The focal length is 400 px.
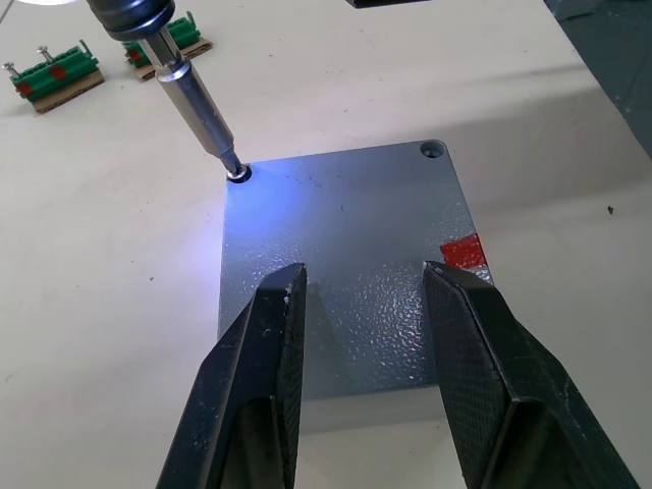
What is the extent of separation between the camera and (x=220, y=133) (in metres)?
0.114

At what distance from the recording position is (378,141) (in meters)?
0.204

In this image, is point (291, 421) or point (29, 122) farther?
point (29, 122)

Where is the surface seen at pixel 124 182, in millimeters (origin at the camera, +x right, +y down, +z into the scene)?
(-105, -31, 207)

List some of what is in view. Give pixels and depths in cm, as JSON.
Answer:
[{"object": "flat grey square plastic lid", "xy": [346, 274], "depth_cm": 10.5}]

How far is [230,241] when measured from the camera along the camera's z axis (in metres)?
0.114

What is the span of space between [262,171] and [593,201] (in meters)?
0.143

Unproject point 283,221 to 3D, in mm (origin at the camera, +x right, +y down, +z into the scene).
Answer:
(-12, -6, 115)

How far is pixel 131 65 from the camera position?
0.857 feet

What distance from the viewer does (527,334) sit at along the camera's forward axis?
0.067m

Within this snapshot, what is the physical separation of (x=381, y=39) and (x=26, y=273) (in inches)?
9.15

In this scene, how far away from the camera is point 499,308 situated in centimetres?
7.1

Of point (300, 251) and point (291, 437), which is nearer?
point (291, 437)

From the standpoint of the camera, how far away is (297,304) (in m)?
0.086

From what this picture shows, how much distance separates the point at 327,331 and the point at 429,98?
16.4cm

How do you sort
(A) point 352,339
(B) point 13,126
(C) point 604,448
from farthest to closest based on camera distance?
(B) point 13,126 → (A) point 352,339 → (C) point 604,448

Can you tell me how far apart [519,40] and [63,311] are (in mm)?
281

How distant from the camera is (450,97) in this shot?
21.6 centimetres
